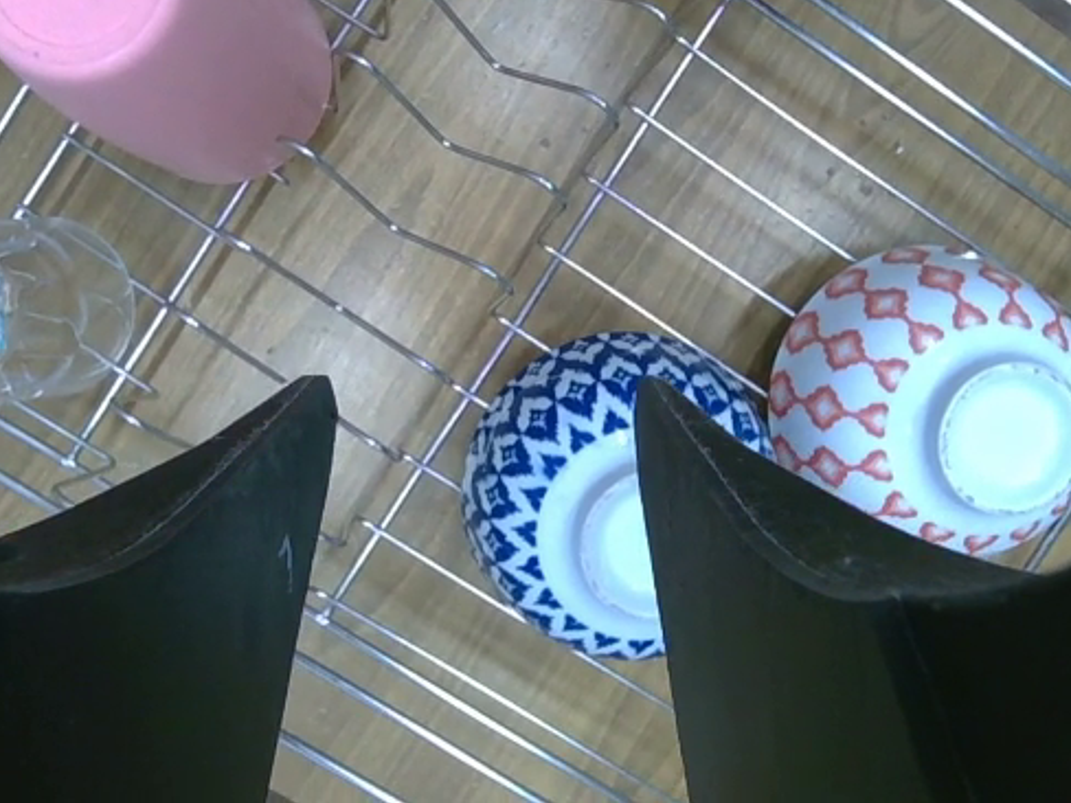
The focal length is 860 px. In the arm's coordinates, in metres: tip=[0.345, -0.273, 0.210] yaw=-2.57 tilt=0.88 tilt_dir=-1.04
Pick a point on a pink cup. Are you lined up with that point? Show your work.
Pink cup: pixel (150, 25)
Going straight down, the gripper lands at: (482, 336)
Gap right in the image ≈ -0.078 m
Gap up in the image ≈ 0.081 m
Image right, in the arm's axes = (cos(yaw), sin(yaw)) = (cos(-2.57), sin(-2.57)) = (-0.841, -0.541)
Image up, in the arm's axes = (-sin(yaw), cos(yaw)) = (0.541, -0.841)
Move = gap right × image right + gap up × image up = -0.078 × (-0.841, -0.541) + 0.081 × (0.541, -0.841) = (0.109, -0.026) m
New position = tip + move = (0.345, -0.273) + (0.109, -0.026) = (0.454, -0.299) m
Length of the move = √(0.109² + (-0.026)²) = 0.112 m
Lined up (within 0.02 m)? 0.112 ≥ 0.02, so no
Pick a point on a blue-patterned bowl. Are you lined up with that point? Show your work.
Blue-patterned bowl: pixel (554, 521)
Going straight down, the gripper lands at: (482, 336)
Gap right in the image ≈ 0.022 m
Gap up in the image ≈ -0.053 m
Image right, in the arm's axes = (cos(yaw), sin(yaw)) = (cos(-2.57), sin(-2.57)) = (-0.841, -0.541)
Image up, in the arm's axes = (-sin(yaw), cos(yaw)) = (0.541, -0.841)
Move = gap right × image right + gap up × image up = 0.022 × (-0.841, -0.541) + (-0.053) × (0.541, -0.841) = (-0.047, 0.033) m
New position = tip + move = (0.345, -0.273) + (-0.047, 0.033) = (0.298, -0.240) m
Length of the move = √((-0.047)² + 0.033²) = 0.057 m
Lined up (within 0.02 m)? 0.057 ≥ 0.02, so no
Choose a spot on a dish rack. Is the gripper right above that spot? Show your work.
Dish rack: pixel (677, 60)
Going straight down, the gripper lands at: (482, 336)
Gap right in the image ≈ 0.076 m
Gap up in the image ≈ 0.109 m
Image right, in the arm's axes = (cos(yaw), sin(yaw)) = (cos(-2.57), sin(-2.57)) = (-0.841, -0.541)
Image up, in the arm's axes = (-sin(yaw), cos(yaw)) = (0.541, -0.841)
Move = gap right × image right + gap up × image up = 0.076 × (-0.841, -0.541) + 0.109 × (0.541, -0.841) = (-0.005, -0.133) m
New position = tip + move = (0.345, -0.273) + (-0.005, -0.133) = (0.340, -0.406) m
Length of the move = √((-0.005)² + (-0.133)²) = 0.133 m
Lined up (within 0.02 m)? 0.133 ≥ 0.02, so no
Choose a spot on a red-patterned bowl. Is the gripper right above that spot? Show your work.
Red-patterned bowl: pixel (936, 398)
Going straight down, the gripper lands at: (482, 336)
Gap right in the image ≈ 0.142 m
Gap up in the image ≈ -0.015 m
Image right, in the arm's axes = (cos(yaw), sin(yaw)) = (cos(-2.57), sin(-2.57)) = (-0.841, -0.541)
Image up, in the arm's axes = (-sin(yaw), cos(yaw)) = (0.541, -0.841)
Move = gap right × image right + gap up × image up = 0.142 × (-0.841, -0.541) + (-0.015) × (0.541, -0.841) = (-0.128, -0.064) m
New position = tip + move = (0.345, -0.273) + (-0.128, -0.064) = (0.217, -0.337) m
Length of the move = √((-0.128)² + (-0.064)²) = 0.143 m
Lined up (within 0.02 m)? 0.143 ≥ 0.02, so no
